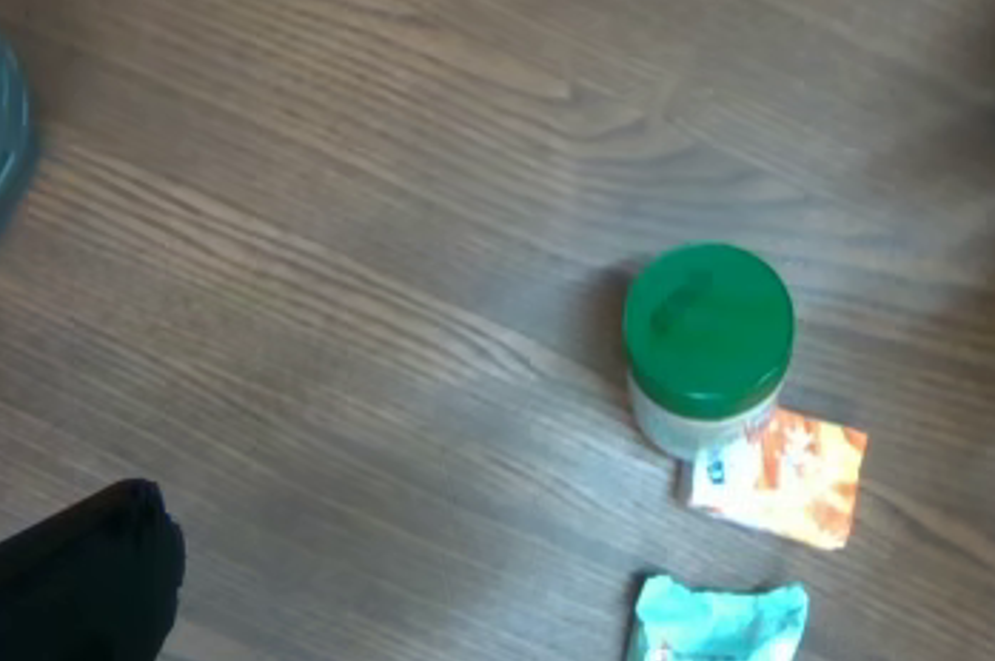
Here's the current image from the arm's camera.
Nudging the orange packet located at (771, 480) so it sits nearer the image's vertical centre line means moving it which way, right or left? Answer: Left
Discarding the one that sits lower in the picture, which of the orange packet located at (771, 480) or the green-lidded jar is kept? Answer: The green-lidded jar
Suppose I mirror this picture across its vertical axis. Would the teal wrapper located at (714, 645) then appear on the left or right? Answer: Left
